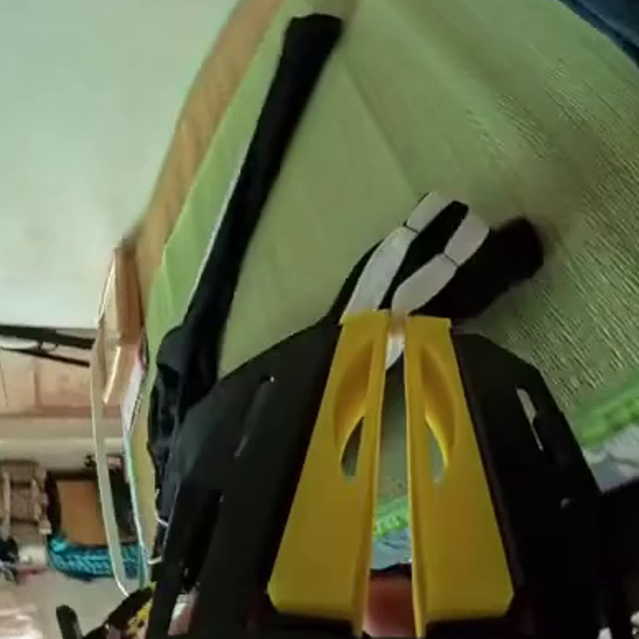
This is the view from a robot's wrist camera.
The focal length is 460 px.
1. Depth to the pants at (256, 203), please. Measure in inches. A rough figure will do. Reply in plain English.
The pants at (256, 203) has a depth from the camera of 24 inches.
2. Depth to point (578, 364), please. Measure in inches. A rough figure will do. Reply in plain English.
Point (578, 364) has a depth from the camera of 10 inches.
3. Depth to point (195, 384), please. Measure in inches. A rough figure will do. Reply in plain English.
Point (195, 384) has a depth from the camera of 29 inches.
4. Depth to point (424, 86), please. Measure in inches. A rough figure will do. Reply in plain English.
Point (424, 86) has a depth from the camera of 15 inches.
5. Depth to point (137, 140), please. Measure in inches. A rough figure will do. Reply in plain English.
Point (137, 140) has a depth from the camera of 42 inches.
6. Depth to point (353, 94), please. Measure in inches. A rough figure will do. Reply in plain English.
Point (353, 94) has a depth from the camera of 18 inches.
